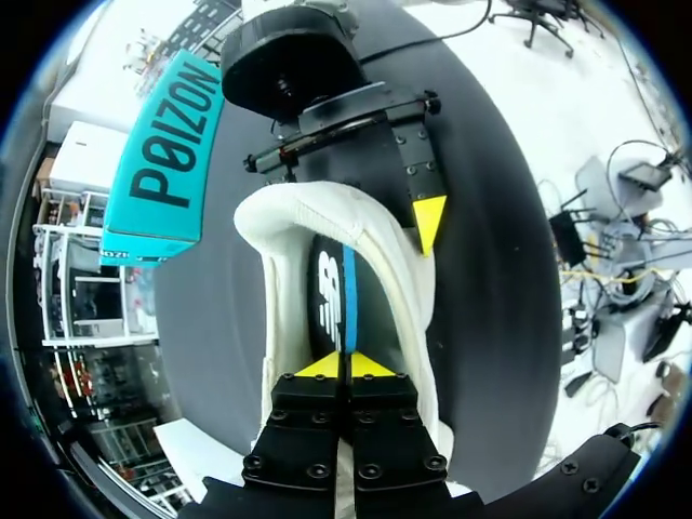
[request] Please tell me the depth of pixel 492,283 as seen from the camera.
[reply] 0.139 metres.
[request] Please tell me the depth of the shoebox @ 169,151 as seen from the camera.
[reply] 0.238 metres.
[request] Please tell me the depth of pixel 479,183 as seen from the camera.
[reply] 0.144 metres.
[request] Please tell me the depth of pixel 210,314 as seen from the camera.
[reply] 0.277 metres.
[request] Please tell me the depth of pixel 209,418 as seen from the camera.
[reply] 0.296 metres.
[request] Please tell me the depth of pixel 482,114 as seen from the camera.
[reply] 0.140 metres.
